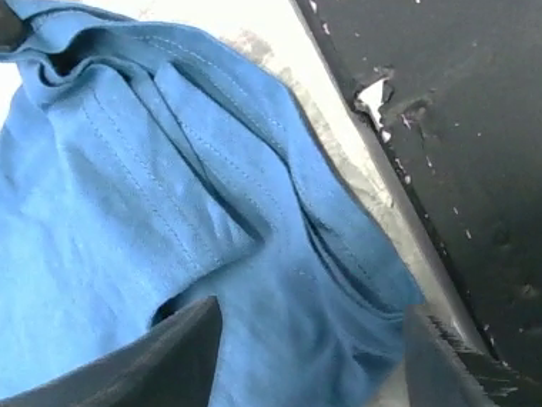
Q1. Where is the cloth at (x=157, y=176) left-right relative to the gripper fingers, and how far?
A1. left: 0.05 m

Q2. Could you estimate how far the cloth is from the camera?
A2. 0.19 m

